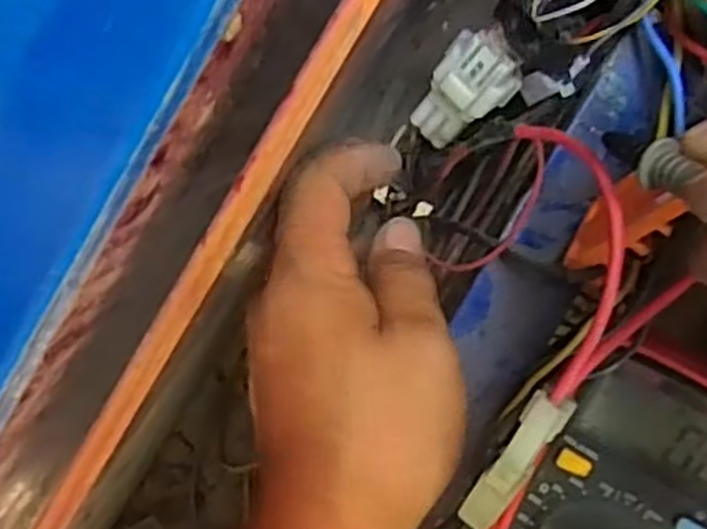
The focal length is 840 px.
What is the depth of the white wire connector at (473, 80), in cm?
31.5
